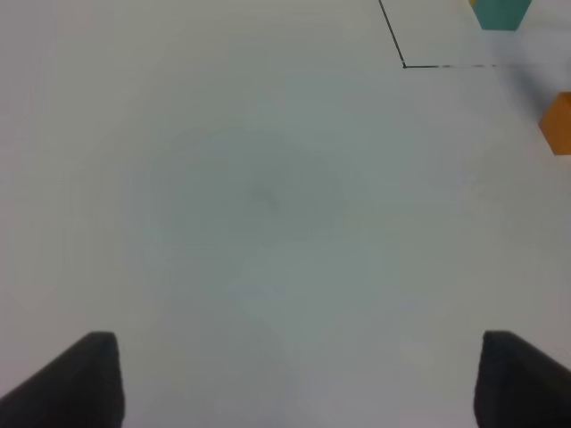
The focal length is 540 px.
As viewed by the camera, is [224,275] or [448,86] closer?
[224,275]

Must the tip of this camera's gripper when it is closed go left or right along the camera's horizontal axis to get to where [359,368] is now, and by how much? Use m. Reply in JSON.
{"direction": "right", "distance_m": 0.042}

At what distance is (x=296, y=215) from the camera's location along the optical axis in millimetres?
425

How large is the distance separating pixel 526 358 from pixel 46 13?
1.841 feet

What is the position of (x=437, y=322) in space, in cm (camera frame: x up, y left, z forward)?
(-7.4, -10.4, 38.3)

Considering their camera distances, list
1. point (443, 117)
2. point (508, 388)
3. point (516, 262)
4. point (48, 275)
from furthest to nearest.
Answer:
point (443, 117) > point (516, 262) > point (48, 275) > point (508, 388)

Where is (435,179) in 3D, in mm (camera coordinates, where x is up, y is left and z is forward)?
(32, -123, 458)

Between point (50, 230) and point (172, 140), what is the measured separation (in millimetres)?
121

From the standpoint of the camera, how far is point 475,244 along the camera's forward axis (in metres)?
0.424

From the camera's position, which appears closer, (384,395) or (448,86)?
(384,395)

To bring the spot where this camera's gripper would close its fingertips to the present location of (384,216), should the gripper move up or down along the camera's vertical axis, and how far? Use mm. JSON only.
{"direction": "up", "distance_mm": 31}

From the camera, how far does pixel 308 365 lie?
14.02 inches

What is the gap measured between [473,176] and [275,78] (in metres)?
0.202

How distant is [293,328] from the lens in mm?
370

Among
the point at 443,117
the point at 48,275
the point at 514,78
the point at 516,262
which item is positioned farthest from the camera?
the point at 514,78

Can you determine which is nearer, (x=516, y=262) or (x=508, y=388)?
(x=508, y=388)

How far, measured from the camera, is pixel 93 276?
37.8 cm

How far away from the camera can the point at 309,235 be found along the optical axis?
414 mm

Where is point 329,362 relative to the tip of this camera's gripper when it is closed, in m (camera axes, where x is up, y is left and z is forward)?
(-0.066, -0.023, 0.235)

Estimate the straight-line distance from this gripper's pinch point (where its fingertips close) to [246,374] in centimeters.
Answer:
23.8

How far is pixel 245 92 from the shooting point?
497mm

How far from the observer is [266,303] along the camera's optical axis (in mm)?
378

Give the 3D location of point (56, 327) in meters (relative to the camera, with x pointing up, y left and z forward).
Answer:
(-0.072, 0.152, 0.355)

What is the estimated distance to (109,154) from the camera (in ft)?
1.448

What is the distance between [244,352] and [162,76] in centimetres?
27.5

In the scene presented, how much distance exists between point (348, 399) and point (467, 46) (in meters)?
0.395

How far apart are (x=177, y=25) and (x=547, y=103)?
0.368 metres
